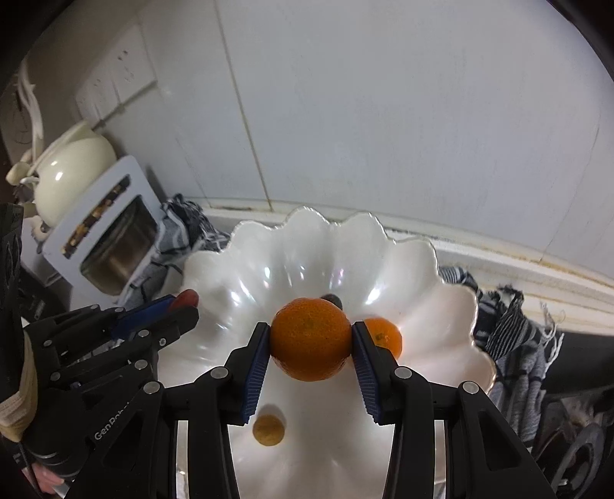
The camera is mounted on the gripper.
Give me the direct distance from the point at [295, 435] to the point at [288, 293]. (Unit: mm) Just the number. 139
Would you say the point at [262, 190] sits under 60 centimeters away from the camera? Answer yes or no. yes
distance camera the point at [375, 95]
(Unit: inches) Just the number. 5.6
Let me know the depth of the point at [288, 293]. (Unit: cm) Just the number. 24.0
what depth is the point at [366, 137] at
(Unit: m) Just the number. 0.174
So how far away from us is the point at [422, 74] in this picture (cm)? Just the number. 11.3
